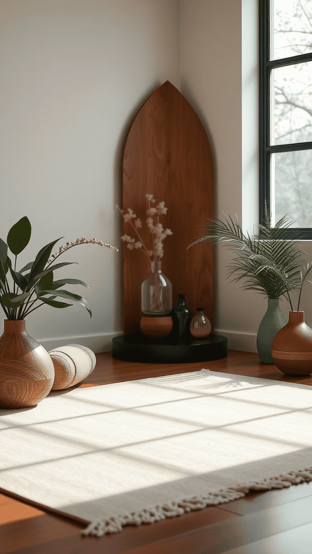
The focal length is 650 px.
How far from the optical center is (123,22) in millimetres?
4598

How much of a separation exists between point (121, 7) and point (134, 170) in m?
1.16

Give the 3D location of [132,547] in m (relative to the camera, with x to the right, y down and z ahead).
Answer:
(-0.05, 0.62, 1.48)

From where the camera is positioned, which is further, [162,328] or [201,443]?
[162,328]

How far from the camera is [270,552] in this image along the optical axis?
1432 millimetres

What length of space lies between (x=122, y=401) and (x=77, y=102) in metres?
2.28

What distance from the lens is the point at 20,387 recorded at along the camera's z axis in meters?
2.72

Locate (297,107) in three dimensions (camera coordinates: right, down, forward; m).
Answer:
(0.98, -1.18, 4.48)

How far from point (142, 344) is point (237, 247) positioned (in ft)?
3.31

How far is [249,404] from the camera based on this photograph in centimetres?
286

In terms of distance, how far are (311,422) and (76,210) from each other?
2.39 metres

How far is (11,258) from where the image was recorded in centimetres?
411

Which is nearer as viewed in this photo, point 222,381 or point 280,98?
point 222,381

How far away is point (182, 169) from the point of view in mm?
4781

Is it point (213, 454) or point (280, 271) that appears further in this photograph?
point (280, 271)

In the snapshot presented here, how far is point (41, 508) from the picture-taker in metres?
1.70

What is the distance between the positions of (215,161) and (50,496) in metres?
3.42

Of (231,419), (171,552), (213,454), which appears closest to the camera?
(171,552)

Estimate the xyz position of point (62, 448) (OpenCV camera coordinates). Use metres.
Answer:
(-0.32, 0.59, 2.21)

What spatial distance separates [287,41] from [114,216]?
1726mm

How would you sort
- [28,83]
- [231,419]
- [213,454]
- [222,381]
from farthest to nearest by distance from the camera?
[28,83]
[222,381]
[231,419]
[213,454]

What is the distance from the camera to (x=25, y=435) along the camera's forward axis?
7.80 ft

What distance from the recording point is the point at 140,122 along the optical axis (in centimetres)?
461
